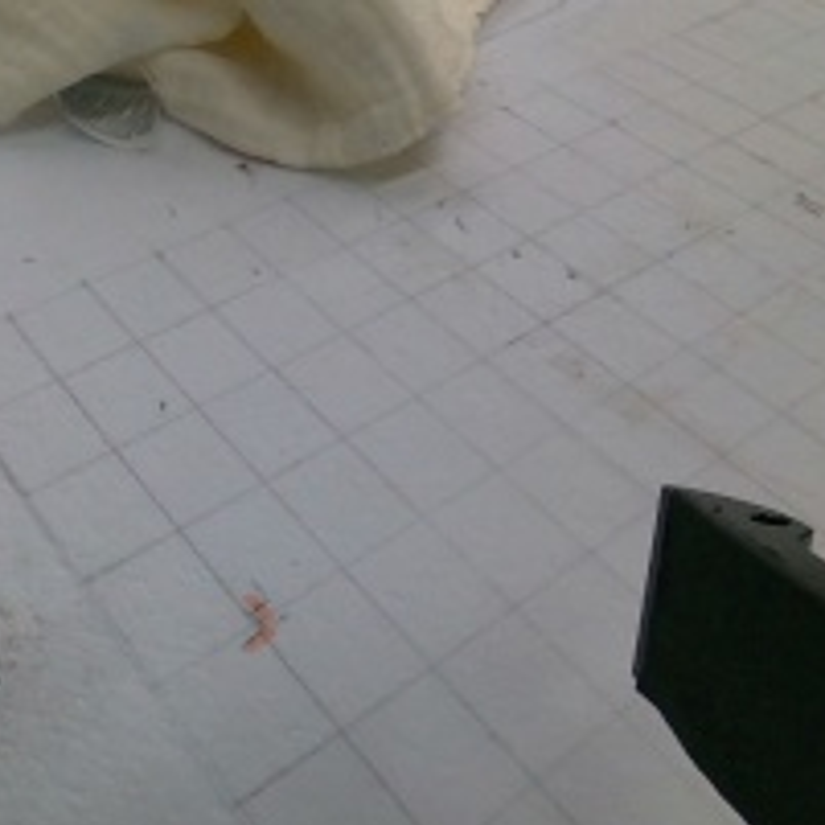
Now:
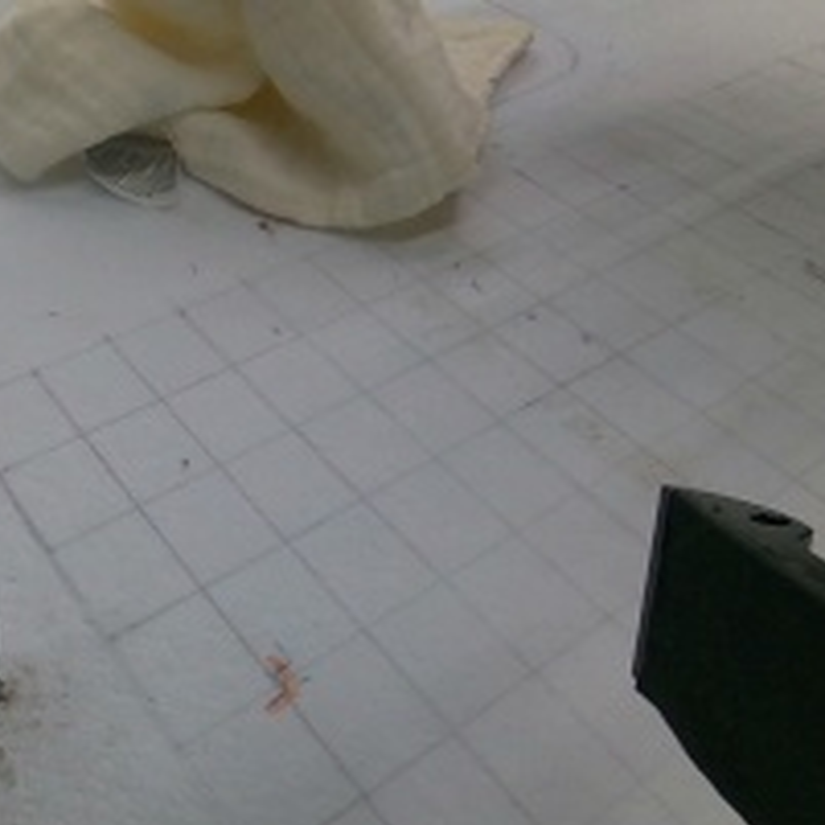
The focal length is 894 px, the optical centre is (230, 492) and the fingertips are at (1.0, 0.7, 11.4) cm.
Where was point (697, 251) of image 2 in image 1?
[687, 186]
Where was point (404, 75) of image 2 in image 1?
[385, 8]
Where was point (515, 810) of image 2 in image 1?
[491, 742]
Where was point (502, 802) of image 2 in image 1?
[479, 734]
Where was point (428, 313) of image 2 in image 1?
[411, 253]
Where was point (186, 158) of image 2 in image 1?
[164, 98]
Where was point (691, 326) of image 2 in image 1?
[679, 261]
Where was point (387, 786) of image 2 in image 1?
[364, 720]
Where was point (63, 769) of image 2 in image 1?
[39, 710]
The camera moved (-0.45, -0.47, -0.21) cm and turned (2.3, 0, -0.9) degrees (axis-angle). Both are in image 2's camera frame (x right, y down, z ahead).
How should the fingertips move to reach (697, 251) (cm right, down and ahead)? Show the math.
Match in image 1: (687, 186)
Lens distortion: small, but the parallax is too slight for a reliable depth
Estimated depth: about 24.0 cm
Right of the camera = (x - centre x) * depth / focal length = (697 - 230) * 24.0 / 894 = 12.5 cm
Down from the camera = (y - centre y) * depth / focal length = (251 - 492) * 24.0 / 894 = -6.5 cm
Offset = (right, down, depth) - fingertips = (12.5, -6.5, 24.0) - (1.0, 0.7, 11.4) = (11.5, -7.2, 12.6) cm
Between the fingers? no
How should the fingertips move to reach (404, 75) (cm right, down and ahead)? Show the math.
Match in image 1: (385, 8)
Lens distortion: small, but the parallax is too slight for a reliable depth
Estimated depth: about 22.4 cm
Right of the camera = (x - centre x) * depth / focal length = (404 - 230) * 22.4 / 894 = 4.4 cm
Down from the camera = (y - centre y) * depth / focal length = (75 - 492) * 22.4 / 894 = -10.4 cm
Offset = (right, down, depth) - fingertips = (4.4, -10.4, 22.4) - (1.0, 0.7, 11.4) = (3.4, -11.1, 11.0) cm
Between the fingers? no
